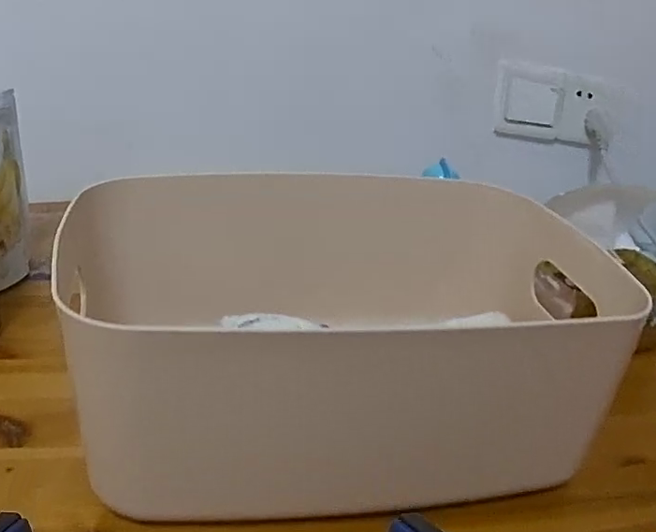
what is distance of the spot at (384, 112) to the camera
(in cm) Return JSON. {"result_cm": 75.4}
Range to the spot at (593, 323), in cm? Return JSON. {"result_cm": 29.3}
Depth comparison between the spot at (12, 502) and the spot at (293, 156): which is farther? Return JSON. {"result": "spot at (293, 156)"}
distance from camera to the spot at (367, 134), in cm? Return JSON. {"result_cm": 76.0}
Please report the distance between the lens and the spot at (80, 10). (in cm) Return JSON. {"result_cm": 63.3}
What distance separates the spot at (231, 24) from the camera, in cm? Return JSON. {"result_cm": 67.8}
Distance, the spot at (80, 10) to the spot at (593, 323), in cm? Return JSON. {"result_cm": 56.6}
